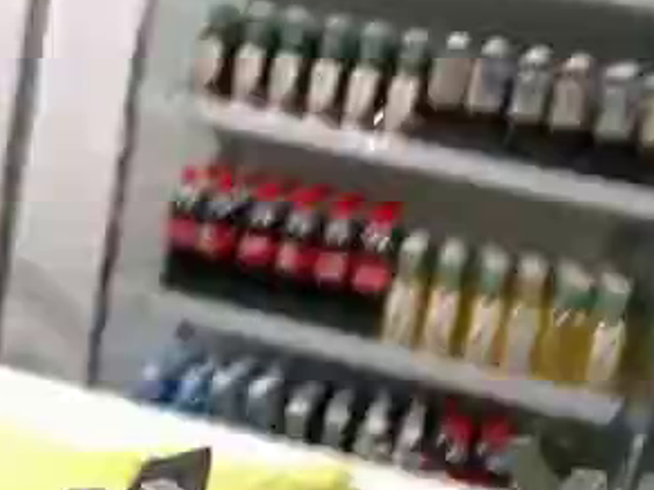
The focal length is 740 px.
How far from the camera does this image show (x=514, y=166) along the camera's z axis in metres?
1.273

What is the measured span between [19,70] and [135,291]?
1006mm

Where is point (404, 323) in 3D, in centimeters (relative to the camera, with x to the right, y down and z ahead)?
(13.8, 14.0, 130.9)

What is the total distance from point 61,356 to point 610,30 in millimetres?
1612

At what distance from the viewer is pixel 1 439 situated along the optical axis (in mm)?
505

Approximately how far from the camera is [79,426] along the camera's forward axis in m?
0.563

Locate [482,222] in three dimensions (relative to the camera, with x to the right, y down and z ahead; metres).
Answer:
(0.340, -0.046, 1.616)

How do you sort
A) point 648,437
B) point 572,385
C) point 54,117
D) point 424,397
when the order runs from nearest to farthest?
point 648,437
point 572,385
point 424,397
point 54,117

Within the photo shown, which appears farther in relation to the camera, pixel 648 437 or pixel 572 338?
pixel 572 338

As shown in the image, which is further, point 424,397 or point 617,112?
point 424,397

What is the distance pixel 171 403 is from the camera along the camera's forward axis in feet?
4.557

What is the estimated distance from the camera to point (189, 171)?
1454 mm

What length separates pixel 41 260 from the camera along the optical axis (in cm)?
207.6

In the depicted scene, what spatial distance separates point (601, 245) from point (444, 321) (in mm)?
488

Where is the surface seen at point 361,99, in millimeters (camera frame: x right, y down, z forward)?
(62, -253, 1328)

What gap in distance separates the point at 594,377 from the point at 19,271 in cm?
157.5

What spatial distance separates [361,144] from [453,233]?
40.9 cm

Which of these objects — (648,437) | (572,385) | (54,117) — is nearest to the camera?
(648,437)

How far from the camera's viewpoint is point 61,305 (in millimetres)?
2071

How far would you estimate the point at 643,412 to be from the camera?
3.756 ft

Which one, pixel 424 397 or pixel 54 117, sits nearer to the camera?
pixel 424 397

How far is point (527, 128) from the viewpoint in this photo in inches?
50.86

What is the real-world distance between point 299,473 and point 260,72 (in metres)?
0.967
